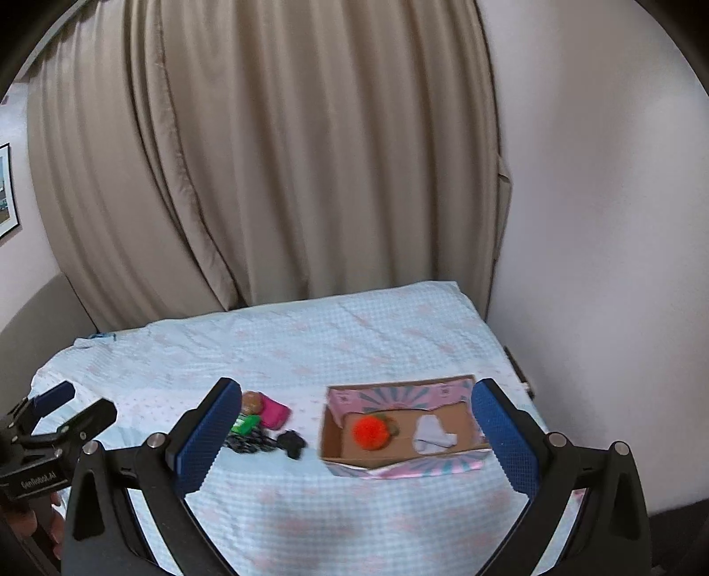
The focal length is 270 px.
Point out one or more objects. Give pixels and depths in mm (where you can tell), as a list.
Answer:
- black sock [291, 442]: 526 mm
- pale wall [598, 222]
- pink cardboard box [350, 461]: 405 mm
- green packet [246, 426]: 534 mm
- orange pom-pom toy [371, 432]: 495 mm
- magenta pouch [274, 412]: 579 mm

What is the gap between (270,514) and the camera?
40.1cm

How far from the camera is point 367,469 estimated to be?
402mm

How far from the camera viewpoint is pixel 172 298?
999 mm

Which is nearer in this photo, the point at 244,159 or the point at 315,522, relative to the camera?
the point at 315,522

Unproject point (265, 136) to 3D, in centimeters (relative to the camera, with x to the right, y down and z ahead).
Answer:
(-28.8, -54.4, 72.9)

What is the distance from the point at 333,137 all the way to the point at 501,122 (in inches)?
21.72

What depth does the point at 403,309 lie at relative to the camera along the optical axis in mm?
837

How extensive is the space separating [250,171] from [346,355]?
0.639 m

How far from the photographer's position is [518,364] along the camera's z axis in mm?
815

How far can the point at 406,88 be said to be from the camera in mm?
631

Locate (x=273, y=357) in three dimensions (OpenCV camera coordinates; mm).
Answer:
(-239, 161, 776)

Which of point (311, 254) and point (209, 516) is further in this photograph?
point (311, 254)

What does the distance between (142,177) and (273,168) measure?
19.96 inches

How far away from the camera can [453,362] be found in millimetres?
657

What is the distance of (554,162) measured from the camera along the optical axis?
478mm

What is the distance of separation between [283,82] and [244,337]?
2.748 feet

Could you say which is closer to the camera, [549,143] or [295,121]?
[549,143]
